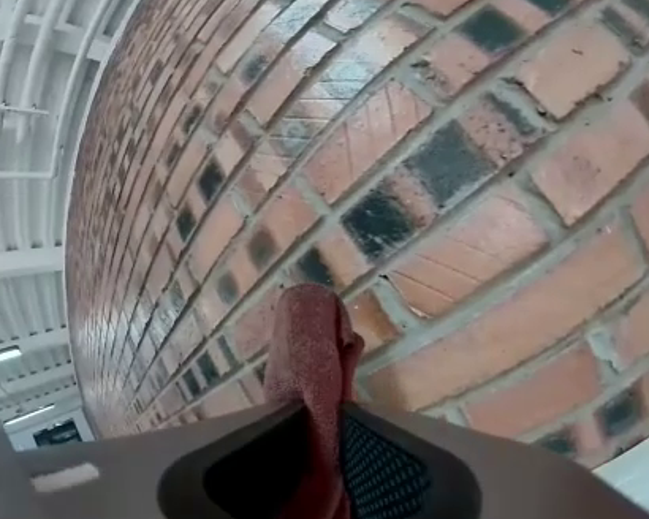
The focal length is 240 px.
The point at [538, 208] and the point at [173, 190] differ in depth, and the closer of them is the point at [538, 208].
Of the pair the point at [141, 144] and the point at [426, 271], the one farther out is the point at [141, 144].
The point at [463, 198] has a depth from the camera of 15.3 cm.
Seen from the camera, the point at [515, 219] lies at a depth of 13.6 cm.
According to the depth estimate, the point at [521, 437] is 12.8 cm from the camera.
